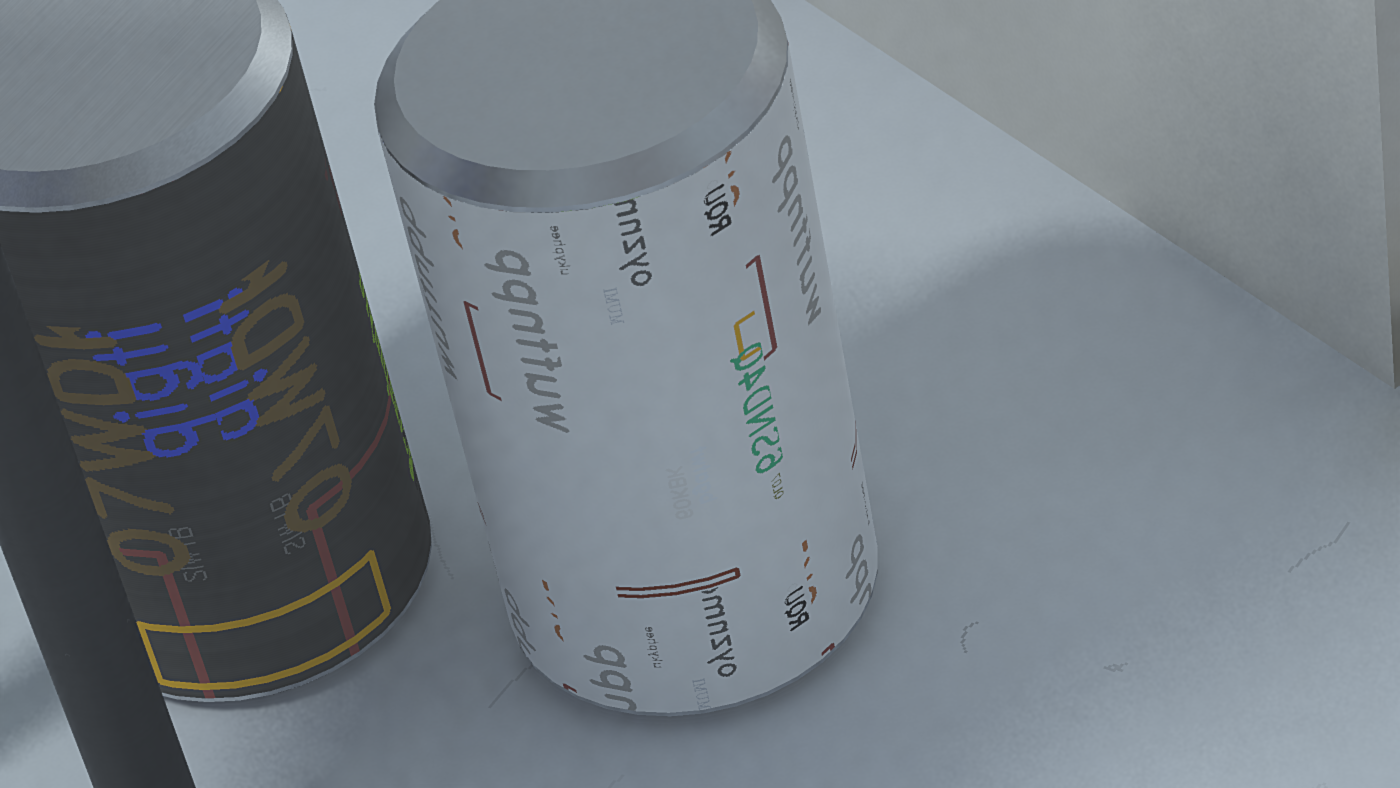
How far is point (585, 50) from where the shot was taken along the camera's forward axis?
62.3cm

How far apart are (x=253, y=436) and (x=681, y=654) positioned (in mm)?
80

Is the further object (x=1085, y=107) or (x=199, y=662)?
(x=1085, y=107)

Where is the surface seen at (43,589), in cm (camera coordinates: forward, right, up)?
(61.1, -10.1, -3.0)

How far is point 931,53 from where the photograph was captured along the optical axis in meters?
0.79

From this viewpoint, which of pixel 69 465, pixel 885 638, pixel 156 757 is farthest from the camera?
pixel 885 638

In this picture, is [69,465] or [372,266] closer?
[69,465]

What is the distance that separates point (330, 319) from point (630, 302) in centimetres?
7.0

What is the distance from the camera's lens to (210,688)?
27.38 inches

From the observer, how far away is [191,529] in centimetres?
66.9

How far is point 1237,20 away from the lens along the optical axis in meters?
0.69

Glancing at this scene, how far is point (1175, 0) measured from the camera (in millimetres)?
708

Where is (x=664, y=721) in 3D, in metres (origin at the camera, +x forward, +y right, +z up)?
(0.683, -0.006, -0.056)

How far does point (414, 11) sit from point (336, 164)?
51mm

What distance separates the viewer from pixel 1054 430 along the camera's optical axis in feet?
2.37

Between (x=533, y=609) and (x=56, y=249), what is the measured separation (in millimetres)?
106

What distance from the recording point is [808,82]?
807 millimetres
